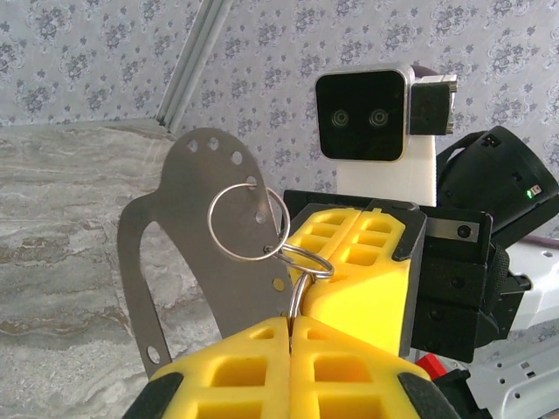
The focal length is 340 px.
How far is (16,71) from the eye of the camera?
0.514 metres

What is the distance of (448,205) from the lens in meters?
0.214

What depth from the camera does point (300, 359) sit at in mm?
68

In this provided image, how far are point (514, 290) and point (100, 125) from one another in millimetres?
726

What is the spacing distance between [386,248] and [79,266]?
1.383ft

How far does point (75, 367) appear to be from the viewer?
337mm

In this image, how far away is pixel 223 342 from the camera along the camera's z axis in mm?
76

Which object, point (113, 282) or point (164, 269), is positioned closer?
point (113, 282)

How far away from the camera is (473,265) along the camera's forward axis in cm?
15.1

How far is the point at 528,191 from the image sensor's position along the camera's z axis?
7.90 inches

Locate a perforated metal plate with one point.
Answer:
(188,236)

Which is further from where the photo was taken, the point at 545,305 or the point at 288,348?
the point at 545,305

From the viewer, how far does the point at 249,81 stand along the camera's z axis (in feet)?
2.505

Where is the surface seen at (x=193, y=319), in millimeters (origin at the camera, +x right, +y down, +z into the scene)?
(-119, 144, 452)

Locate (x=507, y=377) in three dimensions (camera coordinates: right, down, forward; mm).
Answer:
(248, 185, 375)

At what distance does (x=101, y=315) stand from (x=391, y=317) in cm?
38.2

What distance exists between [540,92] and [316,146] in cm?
40.1

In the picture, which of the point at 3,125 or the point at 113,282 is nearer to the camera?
the point at 113,282
